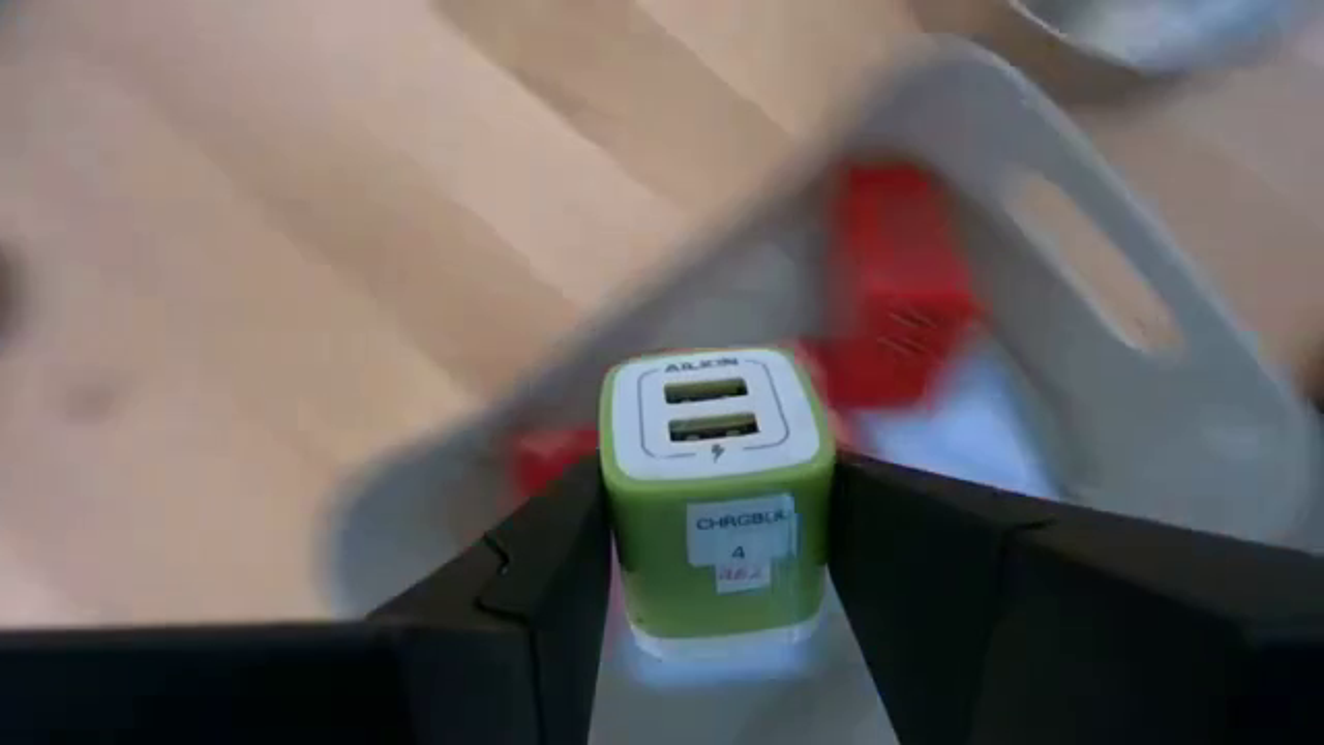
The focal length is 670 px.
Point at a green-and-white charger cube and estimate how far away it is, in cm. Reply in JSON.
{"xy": [720, 481], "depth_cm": 8.8}
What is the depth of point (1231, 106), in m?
0.234
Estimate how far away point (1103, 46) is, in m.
0.202
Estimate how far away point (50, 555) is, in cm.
22.7
